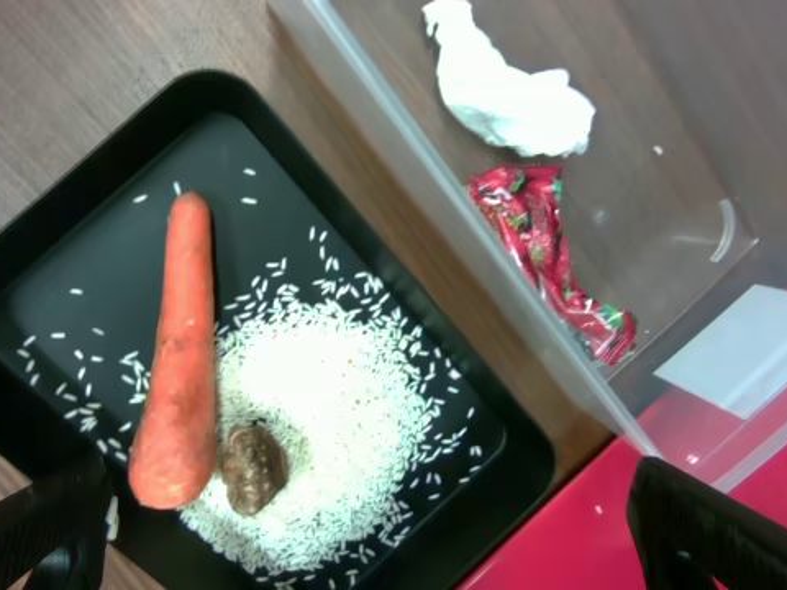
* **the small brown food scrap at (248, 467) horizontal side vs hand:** left
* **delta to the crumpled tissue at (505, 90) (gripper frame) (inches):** right by 2.5, then up by 1.9, then forward by 8.0
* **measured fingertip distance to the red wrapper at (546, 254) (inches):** 9.1
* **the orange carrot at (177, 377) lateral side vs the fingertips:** left
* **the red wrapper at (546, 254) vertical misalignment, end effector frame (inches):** down by 1.5
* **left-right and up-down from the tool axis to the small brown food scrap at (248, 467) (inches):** left by 2.4, then down by 4.6
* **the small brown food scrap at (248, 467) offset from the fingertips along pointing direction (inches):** 5.0
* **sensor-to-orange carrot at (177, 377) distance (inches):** 9.5
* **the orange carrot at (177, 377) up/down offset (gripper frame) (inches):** down by 2.7
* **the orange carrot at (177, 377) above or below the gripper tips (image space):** above
